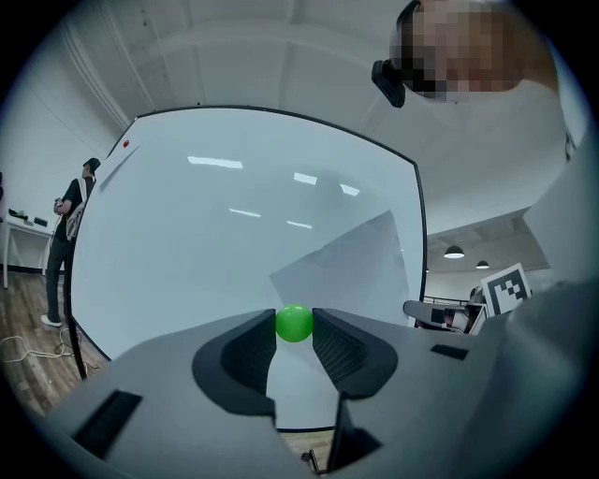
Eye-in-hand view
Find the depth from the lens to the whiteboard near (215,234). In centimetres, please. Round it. 26 centimetres
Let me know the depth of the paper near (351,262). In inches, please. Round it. 12 inches
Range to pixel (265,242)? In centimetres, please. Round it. 27 centimetres
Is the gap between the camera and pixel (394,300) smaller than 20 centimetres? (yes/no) no
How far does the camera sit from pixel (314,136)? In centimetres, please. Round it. 34 centimetres
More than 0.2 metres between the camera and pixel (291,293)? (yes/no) yes
